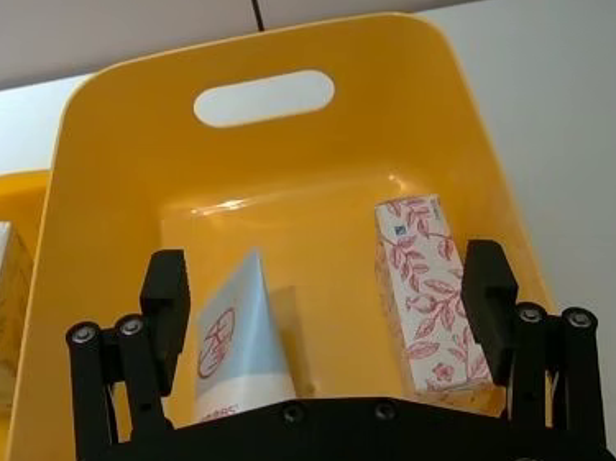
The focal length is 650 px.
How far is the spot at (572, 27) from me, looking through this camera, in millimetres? 479 mm.
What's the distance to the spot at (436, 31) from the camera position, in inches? 12.9 in.
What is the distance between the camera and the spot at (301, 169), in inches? 16.7 in.
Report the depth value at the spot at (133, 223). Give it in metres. 0.392 m.
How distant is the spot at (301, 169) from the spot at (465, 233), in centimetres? 13.1 cm.
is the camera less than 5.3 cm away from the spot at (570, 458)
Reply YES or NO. NO.
